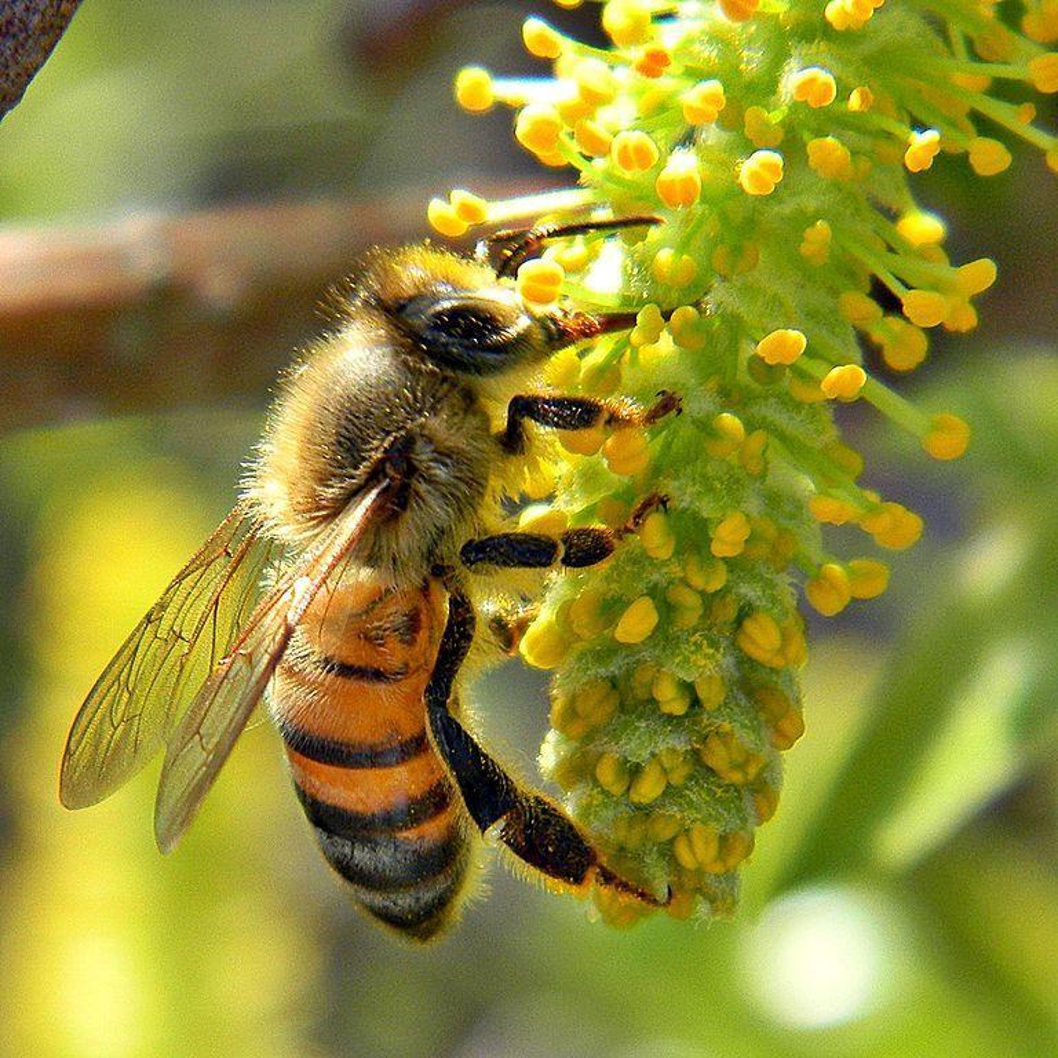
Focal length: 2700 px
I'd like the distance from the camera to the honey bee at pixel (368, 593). 5.0 centimetres
